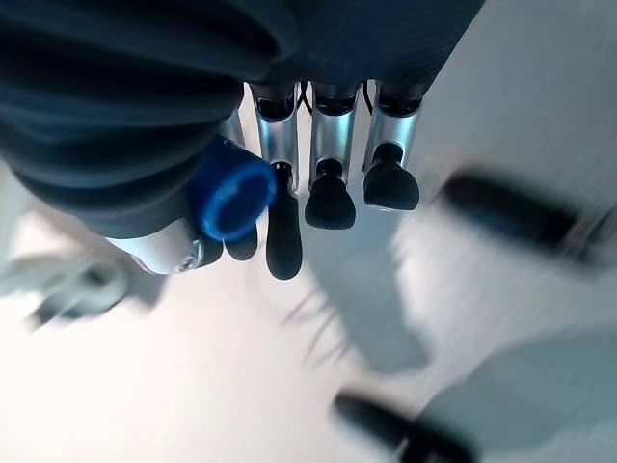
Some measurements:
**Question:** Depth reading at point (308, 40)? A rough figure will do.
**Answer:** approximately 3 inches

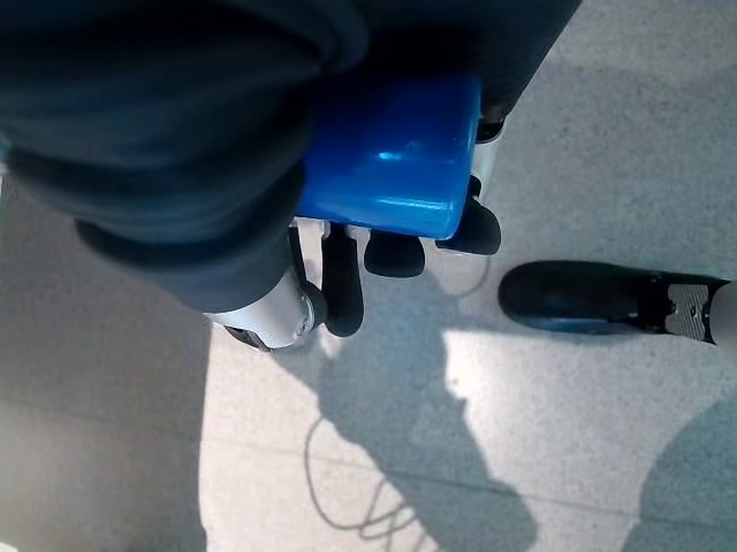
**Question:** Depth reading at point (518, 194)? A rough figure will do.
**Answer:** approximately 15 inches

